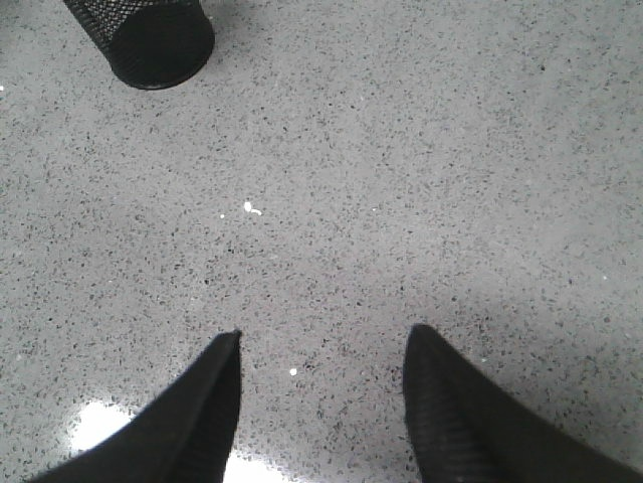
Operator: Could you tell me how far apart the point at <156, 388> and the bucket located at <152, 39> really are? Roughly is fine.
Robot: Approx. 224 mm
